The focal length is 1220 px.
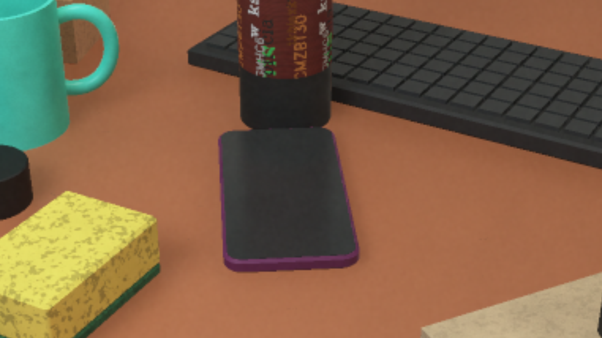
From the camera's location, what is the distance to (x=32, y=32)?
28.97 inches

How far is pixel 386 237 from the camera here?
67.6cm

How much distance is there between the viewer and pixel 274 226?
671 millimetres

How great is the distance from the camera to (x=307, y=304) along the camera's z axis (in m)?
0.62

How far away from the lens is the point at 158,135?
2.571 feet

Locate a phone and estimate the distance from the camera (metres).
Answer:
[285, 201], 0.694 metres

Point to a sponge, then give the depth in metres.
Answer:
(57, 275), 0.582 metres
